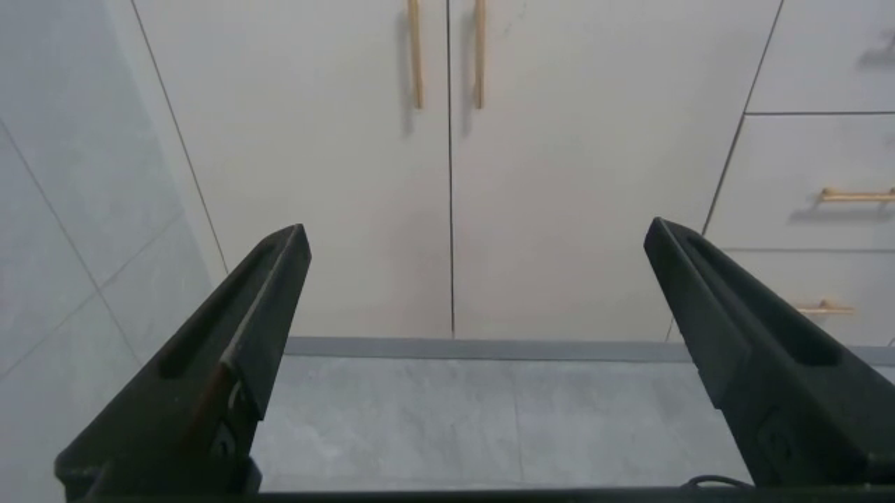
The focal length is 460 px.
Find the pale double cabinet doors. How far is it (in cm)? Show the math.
Pixel: (588, 166)
Endpoints: (195, 170), (720, 170)
Size in the image = 720 - 195 = 525 px
True size ≈ 80.0 cm
Depth = focal length × true size / size in the image = 460 × 80.0 / 525 = 70.1 cm
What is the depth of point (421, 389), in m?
0.952
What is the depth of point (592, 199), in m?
0.717
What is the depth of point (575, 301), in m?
0.843
